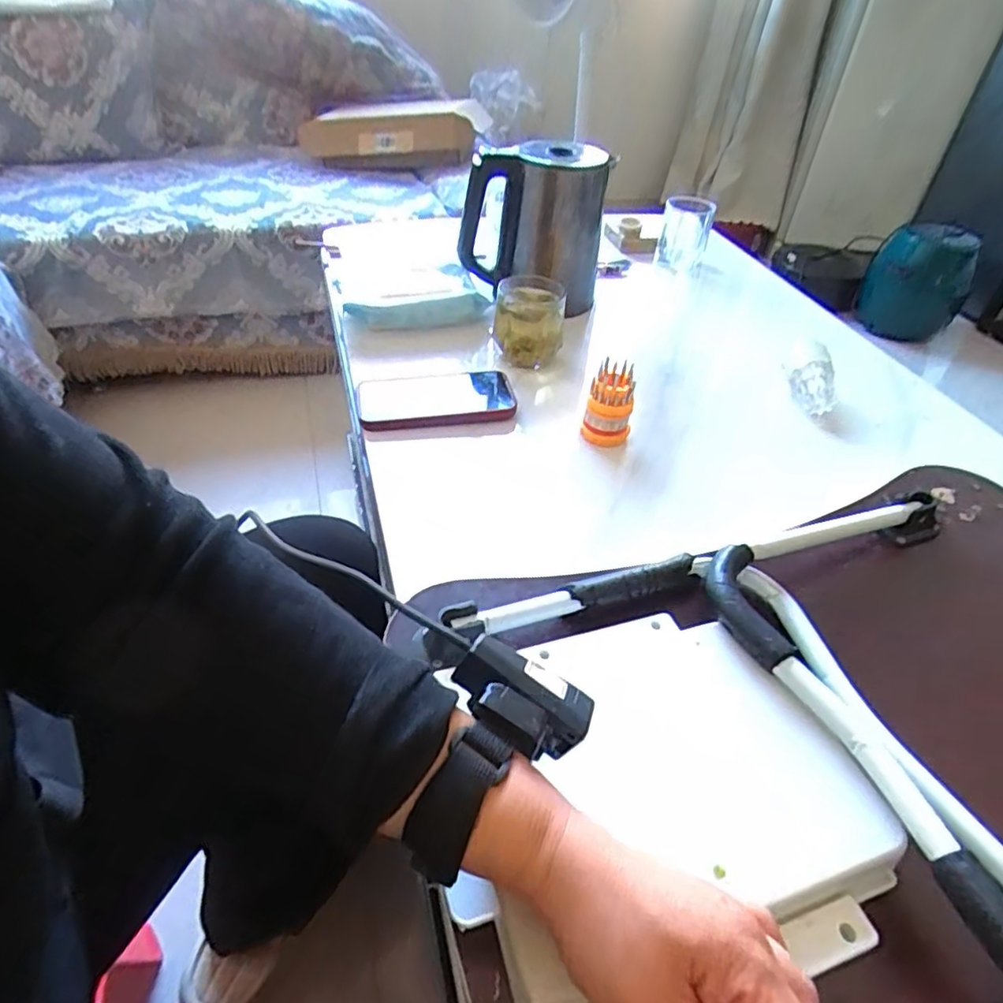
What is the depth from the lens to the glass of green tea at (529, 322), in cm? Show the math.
Edges: (529, 275), (529, 369)
Physical size parallel to the image plane ~ 10.9 cm
Apparent size = 369 - 275 = 94 px
Focal length ~ 620 px
Distance = focal length * physical size / apparent size = 620 * 10.9 / 94 = 71.9 cm
